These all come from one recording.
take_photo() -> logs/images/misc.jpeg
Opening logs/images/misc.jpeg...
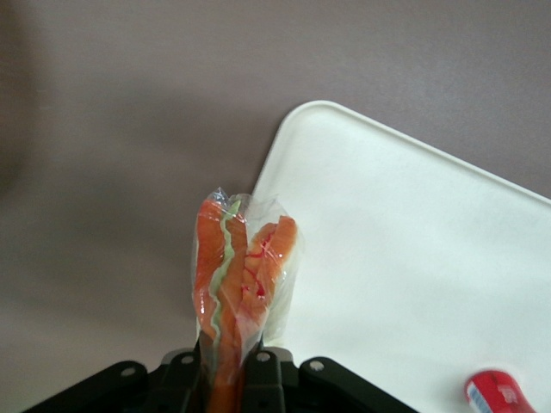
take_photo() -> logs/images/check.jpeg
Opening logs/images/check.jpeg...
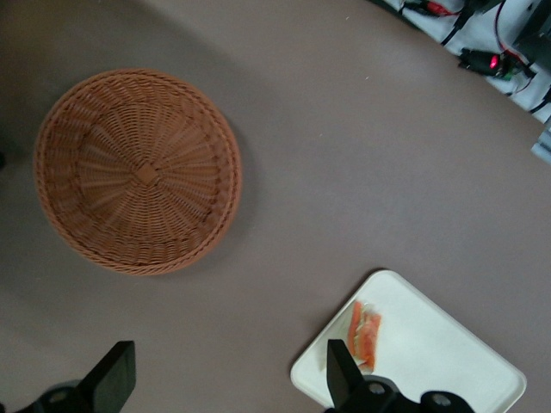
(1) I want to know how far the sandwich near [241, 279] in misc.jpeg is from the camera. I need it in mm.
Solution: 146 millimetres
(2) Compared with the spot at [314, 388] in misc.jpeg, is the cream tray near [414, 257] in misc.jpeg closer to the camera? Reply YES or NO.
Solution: NO
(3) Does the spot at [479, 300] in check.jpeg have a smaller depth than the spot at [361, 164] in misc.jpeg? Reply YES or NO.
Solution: NO
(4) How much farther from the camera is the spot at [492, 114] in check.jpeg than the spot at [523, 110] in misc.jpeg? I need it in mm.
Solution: 277 millimetres
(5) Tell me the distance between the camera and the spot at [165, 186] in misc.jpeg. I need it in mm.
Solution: 304 millimetres
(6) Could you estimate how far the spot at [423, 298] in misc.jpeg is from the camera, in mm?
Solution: 314 millimetres
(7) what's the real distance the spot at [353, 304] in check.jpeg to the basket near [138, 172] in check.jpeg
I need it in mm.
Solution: 410 millimetres
